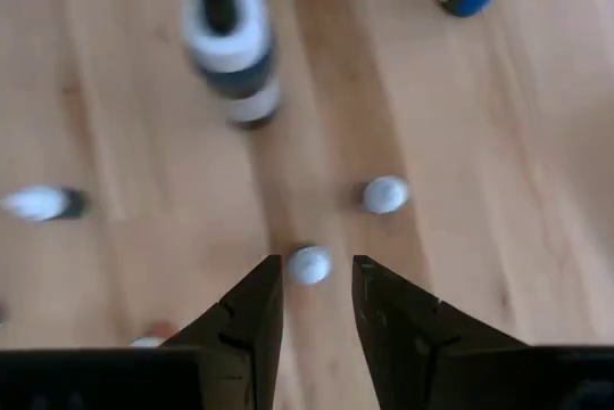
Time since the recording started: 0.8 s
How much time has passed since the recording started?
0.8 seconds have passed since the recording started.
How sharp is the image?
Quite blurry and soft
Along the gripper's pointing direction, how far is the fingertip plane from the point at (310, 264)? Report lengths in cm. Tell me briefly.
Approx. 5.8 centimetres.
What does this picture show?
A black two-fingered gripper is seen from above a light wooden surface with several small, blurry objects standing or lying on it.
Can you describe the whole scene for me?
A black gripper reaches in from the bottom of the view over a pale wooden surface with visible grain. Two small objects with whitish round tops sit near the middle, and a larger white and dark bottle-like object stands toward the top. A white and black item is at the left, with bits of something blue at the top right and something reddish near the lower left.
